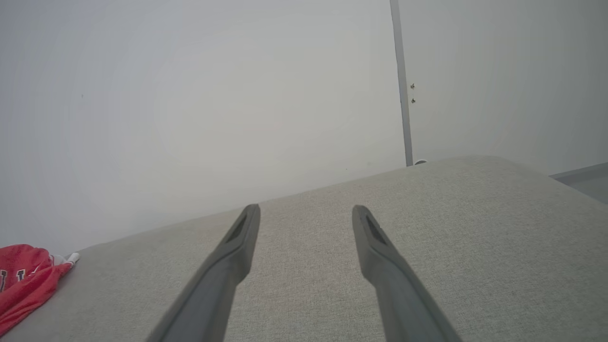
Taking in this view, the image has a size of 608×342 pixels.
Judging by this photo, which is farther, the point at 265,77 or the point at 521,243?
the point at 265,77

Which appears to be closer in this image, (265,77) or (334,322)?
(334,322)

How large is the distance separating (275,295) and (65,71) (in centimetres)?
70.2

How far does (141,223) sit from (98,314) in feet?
1.467

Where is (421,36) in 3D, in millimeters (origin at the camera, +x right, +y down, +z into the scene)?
(266, -299, 519)

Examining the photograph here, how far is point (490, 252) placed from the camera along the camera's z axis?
23.6 cm

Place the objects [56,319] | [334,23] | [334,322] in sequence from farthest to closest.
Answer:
[334,23] → [56,319] → [334,322]

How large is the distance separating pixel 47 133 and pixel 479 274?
0.938 metres

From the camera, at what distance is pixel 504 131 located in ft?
1.991

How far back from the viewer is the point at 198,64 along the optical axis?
0.529 m

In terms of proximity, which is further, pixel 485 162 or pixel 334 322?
pixel 485 162

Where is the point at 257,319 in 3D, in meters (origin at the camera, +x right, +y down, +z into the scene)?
(-0.046, 0.152, 0.237)

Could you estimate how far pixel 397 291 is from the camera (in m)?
0.068

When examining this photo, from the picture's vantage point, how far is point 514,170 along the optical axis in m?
0.367

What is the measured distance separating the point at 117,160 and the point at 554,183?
2.972ft

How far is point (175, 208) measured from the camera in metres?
0.680

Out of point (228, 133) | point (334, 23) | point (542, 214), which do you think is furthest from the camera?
point (228, 133)

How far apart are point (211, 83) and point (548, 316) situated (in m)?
0.635

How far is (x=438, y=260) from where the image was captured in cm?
24.4

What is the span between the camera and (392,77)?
54.2 centimetres

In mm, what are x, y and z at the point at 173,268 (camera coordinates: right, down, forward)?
(-194, 148, 350)

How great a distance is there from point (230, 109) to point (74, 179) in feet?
1.655

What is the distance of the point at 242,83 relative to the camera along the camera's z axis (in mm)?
546
